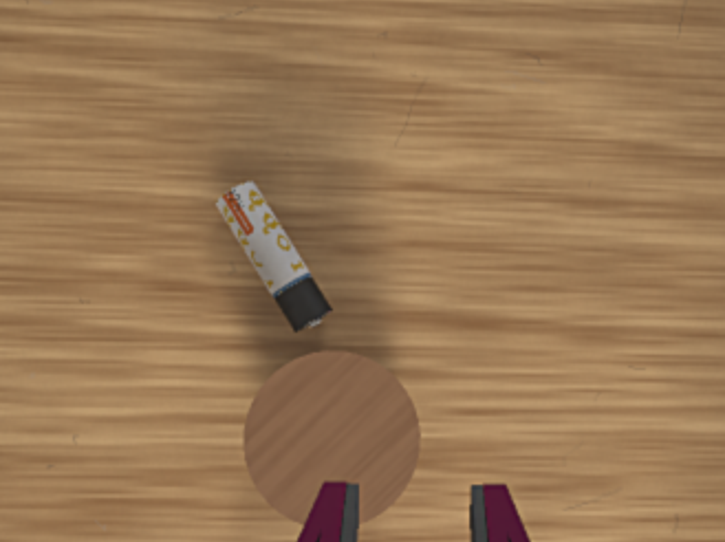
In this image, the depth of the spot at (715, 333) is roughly 0.313 m.
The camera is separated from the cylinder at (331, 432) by 0.242 m.
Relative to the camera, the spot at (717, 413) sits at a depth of 0.310 m.
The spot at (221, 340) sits 0.309 m from the camera.
